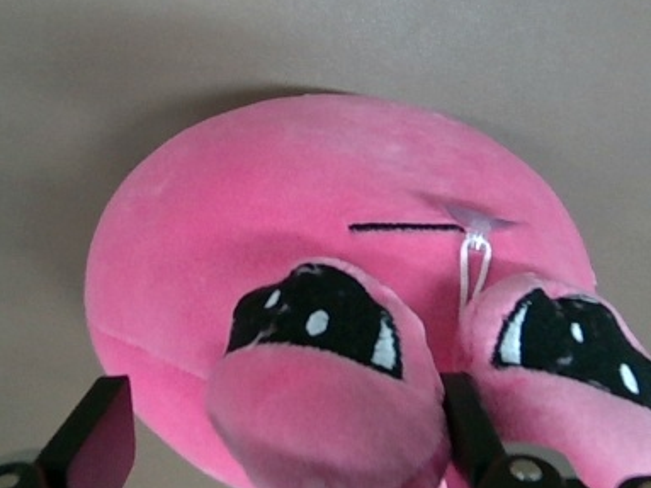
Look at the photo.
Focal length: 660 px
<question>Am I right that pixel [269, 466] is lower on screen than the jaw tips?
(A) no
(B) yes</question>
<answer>(B)</answer>
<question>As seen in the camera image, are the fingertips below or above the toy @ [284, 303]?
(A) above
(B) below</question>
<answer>(B)</answer>
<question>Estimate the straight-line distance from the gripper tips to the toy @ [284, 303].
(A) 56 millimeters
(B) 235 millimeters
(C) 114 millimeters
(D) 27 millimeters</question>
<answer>(D)</answer>
